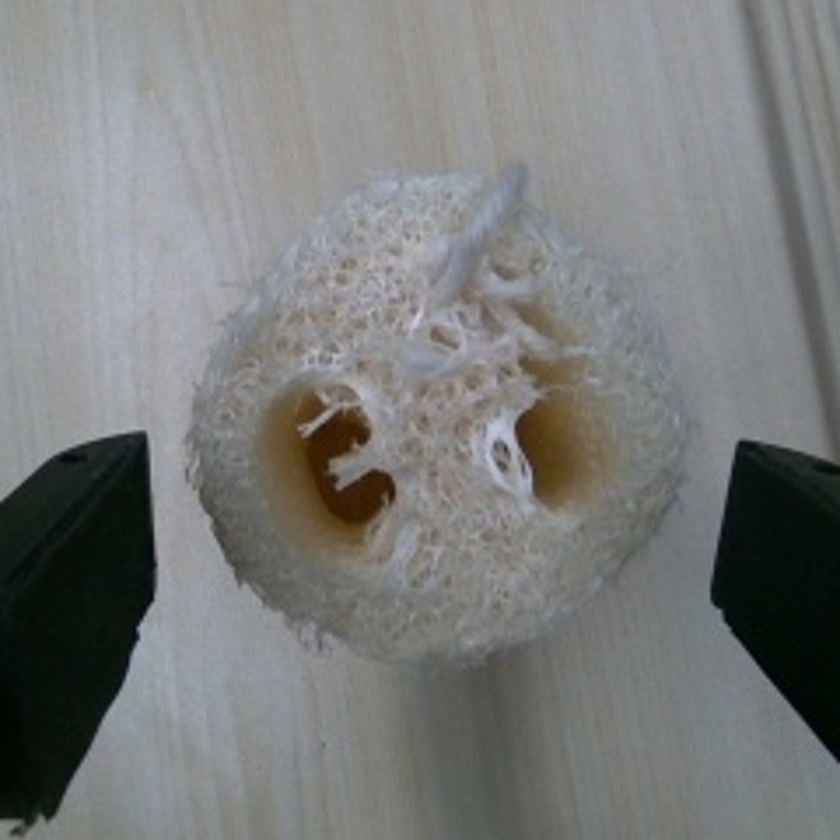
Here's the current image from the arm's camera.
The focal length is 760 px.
- In the real world, how wide is the pale loofah sponge? Round it.
- 6 cm
- Give the depth of the pale loofah sponge relative to the camera. Round it.
- 9 cm
